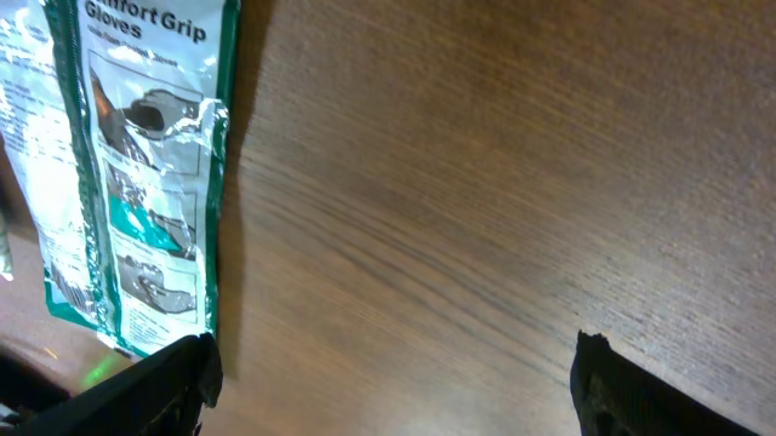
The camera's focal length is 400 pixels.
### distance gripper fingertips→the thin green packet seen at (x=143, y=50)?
The thin green packet seen at (x=143, y=50) is 145 mm away.

